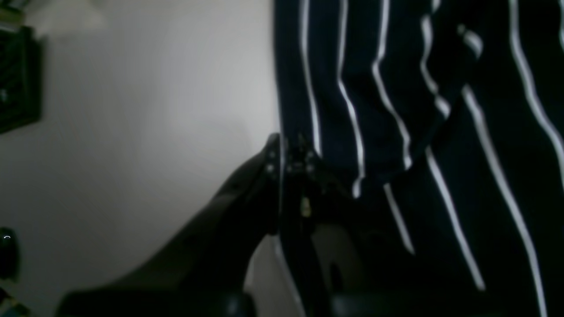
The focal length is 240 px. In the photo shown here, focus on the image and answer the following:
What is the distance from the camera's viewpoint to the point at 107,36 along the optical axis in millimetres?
279

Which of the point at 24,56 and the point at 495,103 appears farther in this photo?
the point at 24,56

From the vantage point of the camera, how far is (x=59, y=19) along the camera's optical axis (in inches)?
13.23

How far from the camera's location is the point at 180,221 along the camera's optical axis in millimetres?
210

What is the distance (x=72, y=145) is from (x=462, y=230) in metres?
0.424

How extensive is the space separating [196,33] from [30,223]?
420 millimetres

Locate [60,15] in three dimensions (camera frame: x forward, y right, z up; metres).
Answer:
(0.335, -0.325, 0.209)

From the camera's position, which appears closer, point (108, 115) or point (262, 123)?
point (262, 123)

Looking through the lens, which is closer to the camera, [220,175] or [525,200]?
[525,200]

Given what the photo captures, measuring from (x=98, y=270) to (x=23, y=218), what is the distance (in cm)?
25.2

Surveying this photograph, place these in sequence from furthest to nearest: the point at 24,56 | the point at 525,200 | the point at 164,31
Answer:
the point at 24,56
the point at 164,31
the point at 525,200

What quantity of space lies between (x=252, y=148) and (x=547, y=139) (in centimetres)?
16.1

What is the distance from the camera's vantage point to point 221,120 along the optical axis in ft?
0.633

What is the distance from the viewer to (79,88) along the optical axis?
0.306 meters

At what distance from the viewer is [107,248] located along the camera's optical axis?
0.261m

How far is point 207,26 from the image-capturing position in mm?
204

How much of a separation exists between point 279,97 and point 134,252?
0.213m

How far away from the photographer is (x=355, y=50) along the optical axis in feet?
0.481

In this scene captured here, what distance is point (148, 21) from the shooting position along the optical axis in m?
0.243

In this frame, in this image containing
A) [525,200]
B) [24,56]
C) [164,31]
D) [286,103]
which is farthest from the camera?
[24,56]

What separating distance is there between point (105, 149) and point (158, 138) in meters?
0.094

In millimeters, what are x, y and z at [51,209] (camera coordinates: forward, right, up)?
(335, -335, -69)

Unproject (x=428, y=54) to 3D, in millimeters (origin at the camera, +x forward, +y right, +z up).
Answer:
(130, 77, 58)
